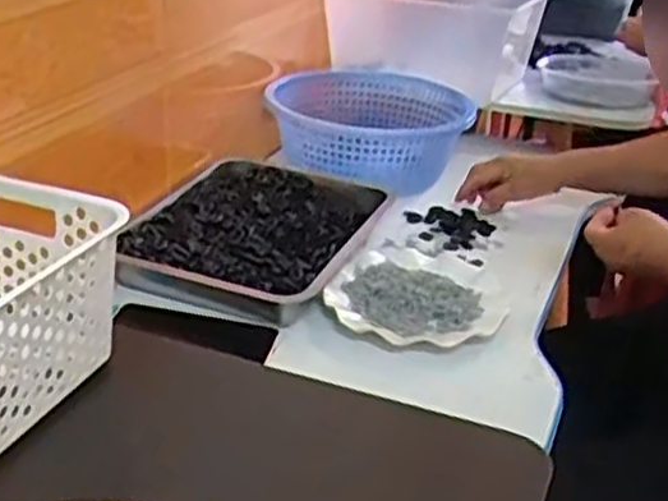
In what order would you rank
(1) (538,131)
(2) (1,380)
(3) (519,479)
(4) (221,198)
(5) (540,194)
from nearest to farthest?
1. (2) (1,380)
2. (3) (519,479)
3. (4) (221,198)
4. (5) (540,194)
5. (1) (538,131)

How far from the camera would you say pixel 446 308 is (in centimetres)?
93.7

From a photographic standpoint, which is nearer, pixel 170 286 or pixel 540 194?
pixel 170 286

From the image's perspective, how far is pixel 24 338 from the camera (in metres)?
0.545

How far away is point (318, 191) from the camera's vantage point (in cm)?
115.0

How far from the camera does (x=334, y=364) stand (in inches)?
35.47

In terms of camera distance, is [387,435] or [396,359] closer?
[387,435]

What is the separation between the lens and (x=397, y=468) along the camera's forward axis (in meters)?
0.651

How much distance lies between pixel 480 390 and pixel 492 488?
247 millimetres

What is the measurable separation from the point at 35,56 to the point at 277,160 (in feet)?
1.524

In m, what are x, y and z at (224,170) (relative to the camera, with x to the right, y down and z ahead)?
(-0.144, -0.105, 1.200)

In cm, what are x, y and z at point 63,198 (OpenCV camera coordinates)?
(-19.0, -3.6, 64.0)

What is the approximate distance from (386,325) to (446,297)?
0.093 metres

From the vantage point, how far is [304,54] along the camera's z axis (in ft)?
5.020

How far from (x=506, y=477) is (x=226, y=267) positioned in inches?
16.57

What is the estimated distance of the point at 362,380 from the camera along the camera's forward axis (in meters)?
0.902

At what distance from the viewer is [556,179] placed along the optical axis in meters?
1.176

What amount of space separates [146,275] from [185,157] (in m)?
0.226

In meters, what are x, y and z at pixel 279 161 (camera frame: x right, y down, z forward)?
(-0.074, -0.120, 1.235)

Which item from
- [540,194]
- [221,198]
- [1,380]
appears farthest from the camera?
[540,194]

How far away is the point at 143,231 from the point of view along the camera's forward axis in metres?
0.978

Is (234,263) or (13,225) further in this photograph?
(234,263)

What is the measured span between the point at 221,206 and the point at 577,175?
1.493 ft
